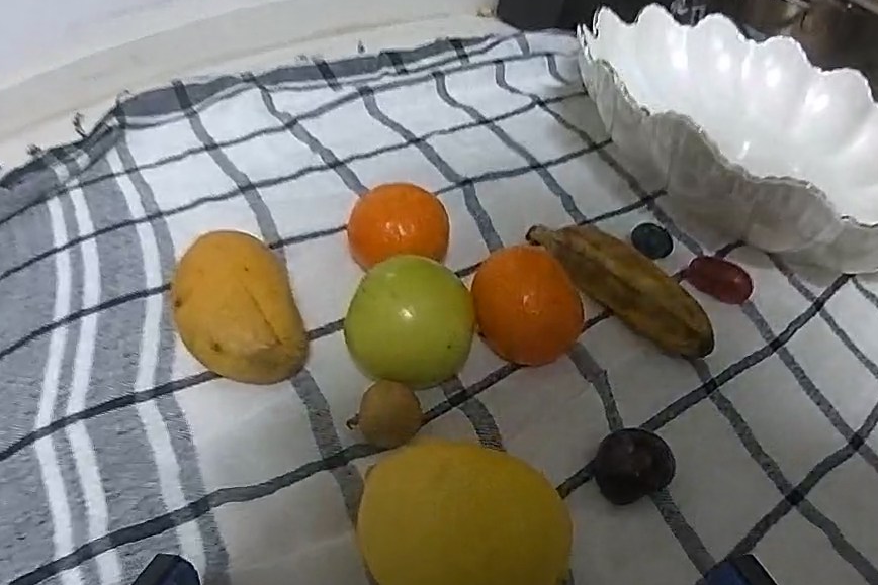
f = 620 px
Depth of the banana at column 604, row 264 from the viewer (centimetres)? 26.3 centimetres
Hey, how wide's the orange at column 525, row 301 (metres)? 0.040 metres
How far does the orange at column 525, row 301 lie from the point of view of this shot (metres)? 0.226 metres
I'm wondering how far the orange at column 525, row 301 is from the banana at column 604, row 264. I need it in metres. 0.058 metres
